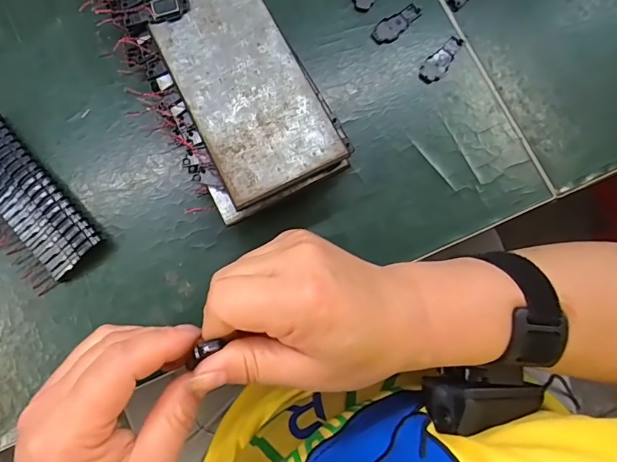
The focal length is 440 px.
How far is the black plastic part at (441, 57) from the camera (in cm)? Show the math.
Edge pixels: (462, 39), (421, 80)
Actual size ≈ 4.0 cm
Apparent size = √((462 - 421)² + (80 - 39)²) = 58 px
Distance from the camera = focal length × actual size / apparent size = 440 × 4.0 / 58 = 30.3 cm
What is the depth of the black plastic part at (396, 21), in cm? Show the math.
Edge pixels: (414, 4), (376, 42)
Actual size ≈ 3.8 cm
Apparent size = √((414 - 376)² + (42 - 4)²) = 54 px
Distance from the camera = focal length × actual size / apparent size = 440 × 3.8 / 54 = 31.0 cm
